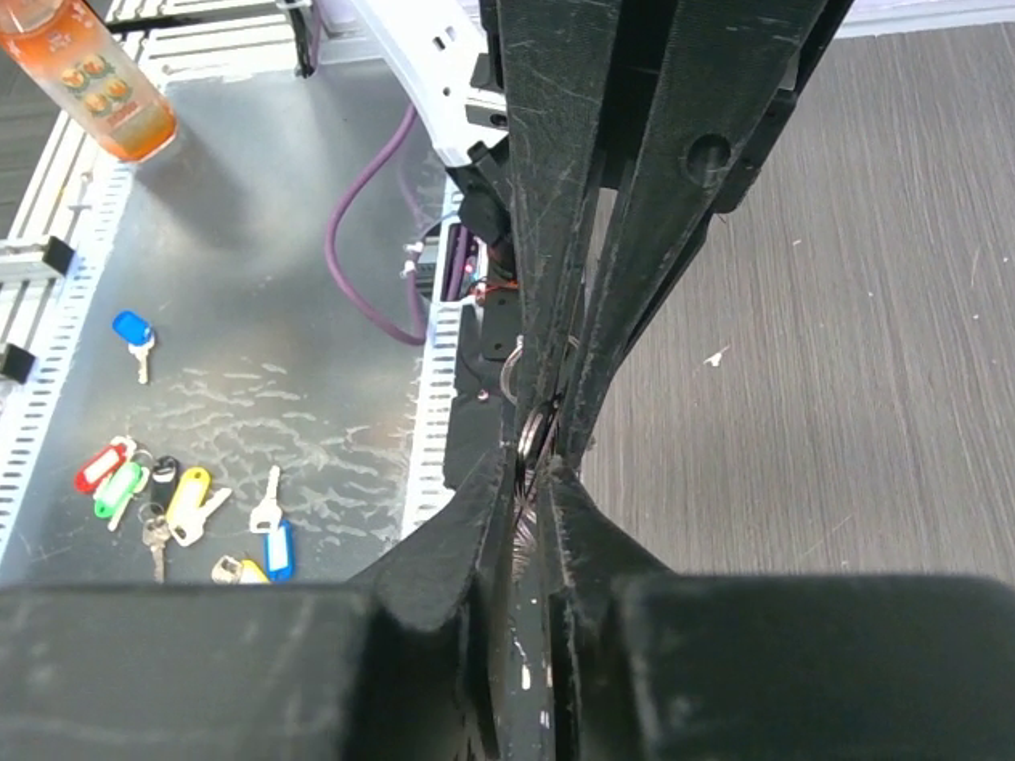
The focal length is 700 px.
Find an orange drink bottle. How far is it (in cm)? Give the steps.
Position in the image: (52, 34)
Opposite edges: (47, 93), (109, 35)
Size in the image = √((109 − 47)² + (93 − 35)²) = 85 px
Real size ≈ 7.5 cm
Distance from the camera = focal length × real size / size in the image = 700 × 7.5 / 85 = 61.8 cm
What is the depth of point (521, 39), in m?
0.116
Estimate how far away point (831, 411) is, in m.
0.488
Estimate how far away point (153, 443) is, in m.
0.566
